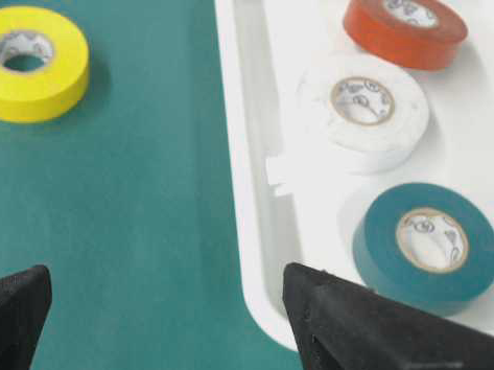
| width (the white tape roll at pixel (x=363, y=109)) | 7 cm. |
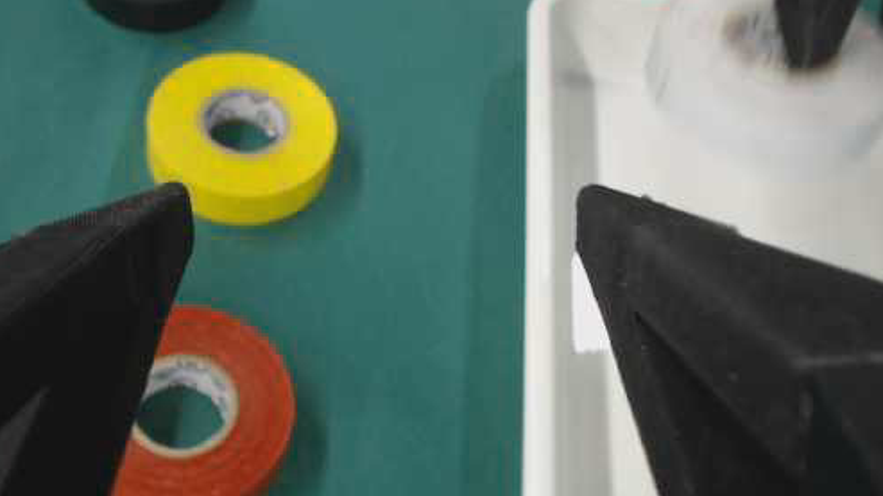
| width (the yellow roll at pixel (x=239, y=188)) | 7 cm. |
